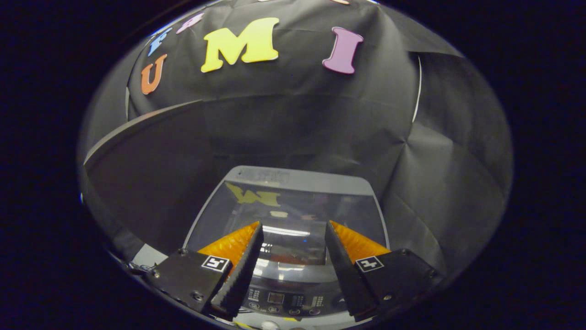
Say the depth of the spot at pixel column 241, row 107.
41.1 centimetres
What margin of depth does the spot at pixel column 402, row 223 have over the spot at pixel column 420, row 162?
7.0 centimetres
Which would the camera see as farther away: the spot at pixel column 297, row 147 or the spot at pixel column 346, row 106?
The spot at pixel column 297, row 147
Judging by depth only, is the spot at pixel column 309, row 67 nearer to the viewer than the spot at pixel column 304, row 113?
Yep
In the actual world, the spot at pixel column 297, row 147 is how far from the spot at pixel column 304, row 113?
13.8 centimetres
